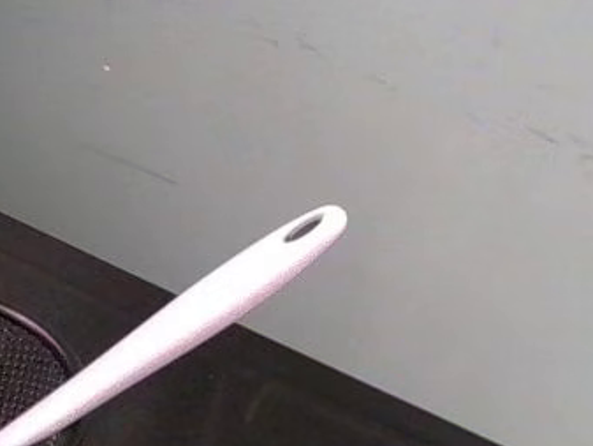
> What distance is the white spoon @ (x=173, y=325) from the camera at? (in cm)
16.8
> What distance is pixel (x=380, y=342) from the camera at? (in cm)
77.1
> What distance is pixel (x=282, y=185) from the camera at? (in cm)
73.3
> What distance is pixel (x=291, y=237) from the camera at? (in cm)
17.4
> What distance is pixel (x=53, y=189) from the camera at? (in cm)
78.6
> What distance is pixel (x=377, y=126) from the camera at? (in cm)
69.6
